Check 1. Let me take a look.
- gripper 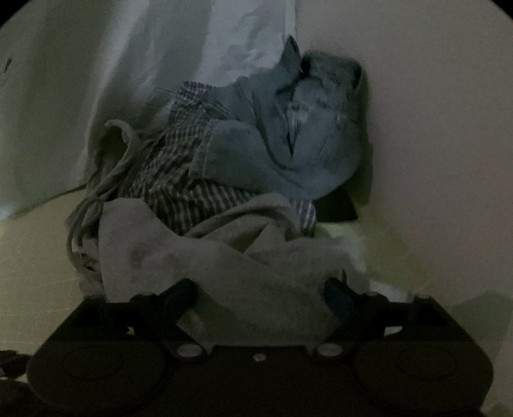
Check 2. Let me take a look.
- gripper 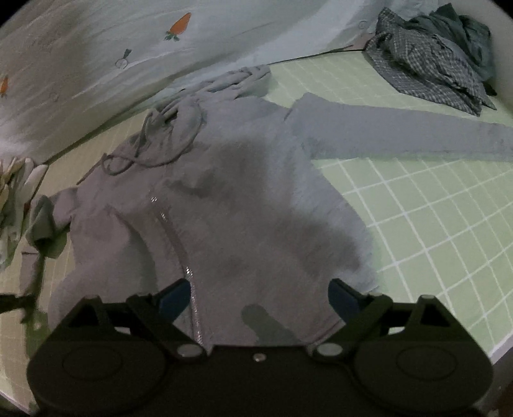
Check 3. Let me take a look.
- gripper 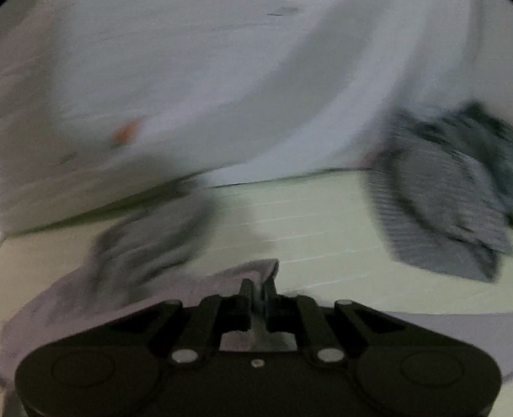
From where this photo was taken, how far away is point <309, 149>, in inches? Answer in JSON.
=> {"value_in": 18}
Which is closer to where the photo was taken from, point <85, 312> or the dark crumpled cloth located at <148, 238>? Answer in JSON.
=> {"value": "point <85, 312>"}
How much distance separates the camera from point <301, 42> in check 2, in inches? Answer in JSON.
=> {"value_in": 18}
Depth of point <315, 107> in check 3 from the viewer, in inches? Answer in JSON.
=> {"value_in": 16}
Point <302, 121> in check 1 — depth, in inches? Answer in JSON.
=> {"value_in": 9}
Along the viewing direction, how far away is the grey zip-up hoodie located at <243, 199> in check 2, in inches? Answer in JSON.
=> {"value_in": 9}
